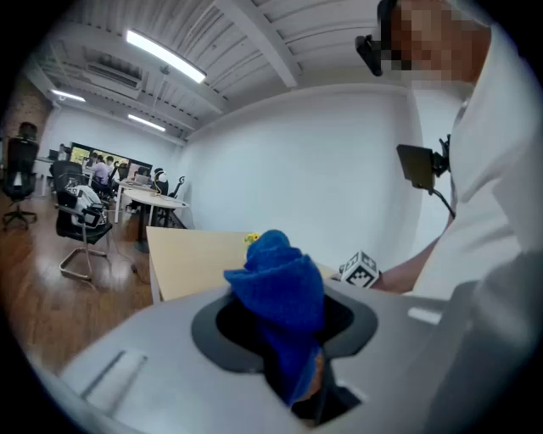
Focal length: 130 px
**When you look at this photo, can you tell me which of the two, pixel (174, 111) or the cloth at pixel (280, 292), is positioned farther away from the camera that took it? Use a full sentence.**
In this photo, of pixel (174, 111) and the cloth at pixel (280, 292), the more distant one is pixel (174, 111).

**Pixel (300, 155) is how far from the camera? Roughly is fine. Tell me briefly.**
Pixel (300, 155) is at a depth of 117 centimeters.

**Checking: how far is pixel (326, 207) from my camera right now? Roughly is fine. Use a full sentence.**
From where the picture was taken, pixel (326, 207) is about 100 centimeters away.

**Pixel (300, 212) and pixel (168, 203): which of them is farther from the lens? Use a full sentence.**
In this photo, of pixel (300, 212) and pixel (168, 203), the more distant one is pixel (168, 203).

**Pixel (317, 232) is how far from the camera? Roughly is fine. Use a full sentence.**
The estimated depth of pixel (317, 232) from the camera is 101 centimeters.

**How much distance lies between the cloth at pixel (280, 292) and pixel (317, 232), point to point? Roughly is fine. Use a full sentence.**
Going straight from the cloth at pixel (280, 292) to pixel (317, 232) covers 101 centimeters.

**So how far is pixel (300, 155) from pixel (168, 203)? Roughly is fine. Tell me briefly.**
From pixel (300, 155) to pixel (168, 203) it is 167 centimeters.

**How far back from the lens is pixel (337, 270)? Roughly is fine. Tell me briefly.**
Along the camera's viewing axis, pixel (337, 270) is 87 centimeters out.

